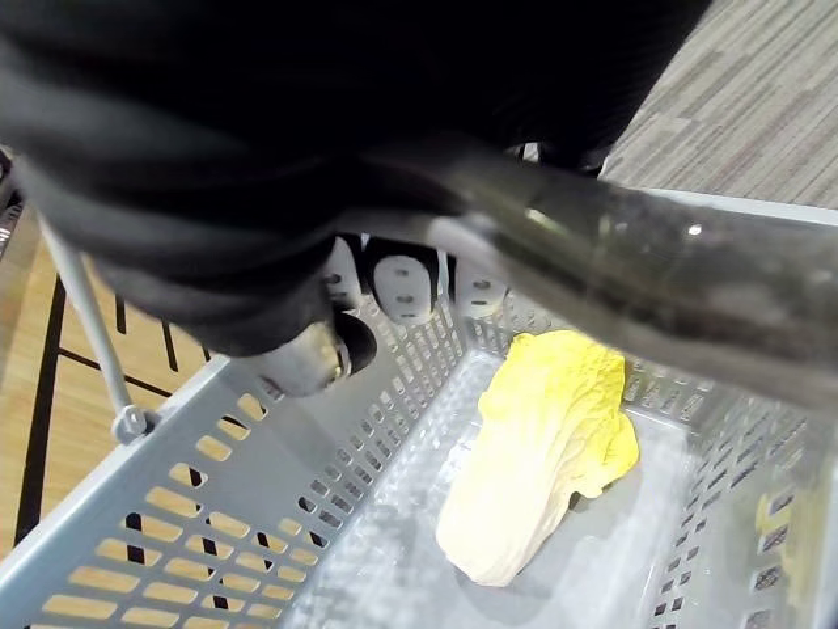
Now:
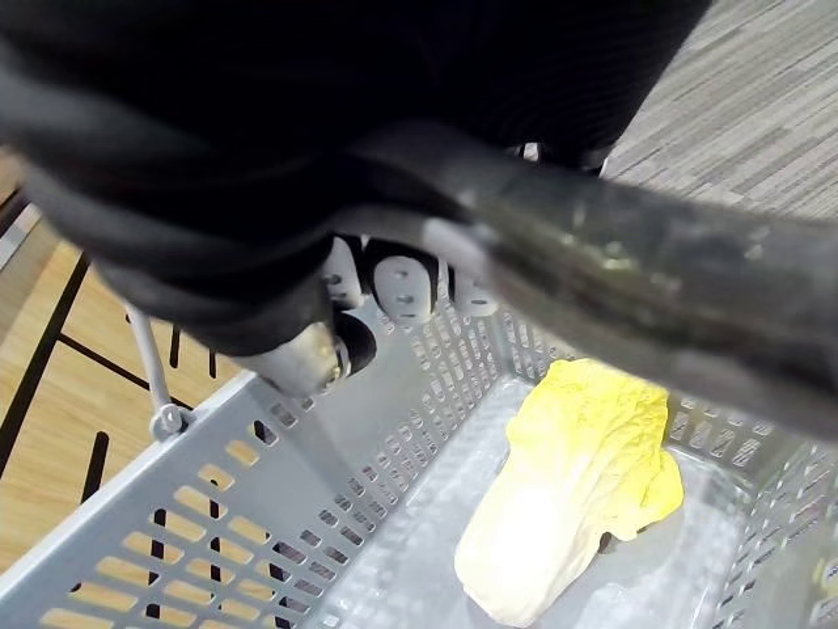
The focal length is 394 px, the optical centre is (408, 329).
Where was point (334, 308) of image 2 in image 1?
on the gripper
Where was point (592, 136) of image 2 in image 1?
on the gripper
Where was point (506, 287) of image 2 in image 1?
on the gripper
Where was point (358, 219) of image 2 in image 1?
on the gripper
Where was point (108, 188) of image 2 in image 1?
on the gripper
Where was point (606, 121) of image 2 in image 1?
on the gripper
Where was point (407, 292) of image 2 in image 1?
on the gripper
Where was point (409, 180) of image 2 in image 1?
on the gripper
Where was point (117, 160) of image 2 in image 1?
on the gripper
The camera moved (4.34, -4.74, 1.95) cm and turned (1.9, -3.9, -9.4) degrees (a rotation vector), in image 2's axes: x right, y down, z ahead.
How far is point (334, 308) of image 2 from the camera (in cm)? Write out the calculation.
In image 1: it moves with the camera, so can't triangulate
Estimated depth ≈ 9.6 cm
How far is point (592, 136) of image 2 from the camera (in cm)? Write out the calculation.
In image 1: it moves with the camera, so can't triangulate
Estimated depth ≈ 7.6 cm
